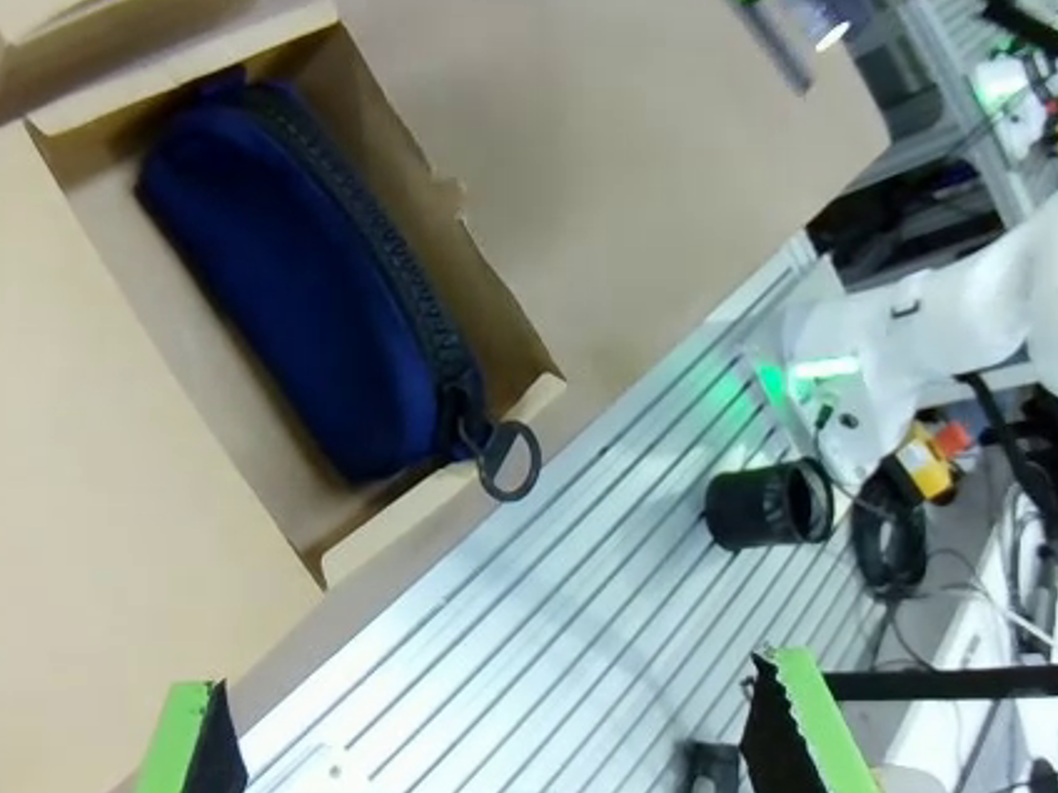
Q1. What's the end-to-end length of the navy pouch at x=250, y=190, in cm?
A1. ~21.9 cm

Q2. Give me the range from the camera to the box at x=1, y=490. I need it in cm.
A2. ~31.6 cm

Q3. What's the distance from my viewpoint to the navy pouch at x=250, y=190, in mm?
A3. ~420 mm

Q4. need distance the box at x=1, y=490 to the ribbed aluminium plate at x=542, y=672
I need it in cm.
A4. ~50.8 cm

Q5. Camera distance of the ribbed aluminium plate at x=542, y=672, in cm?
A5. ~72.8 cm

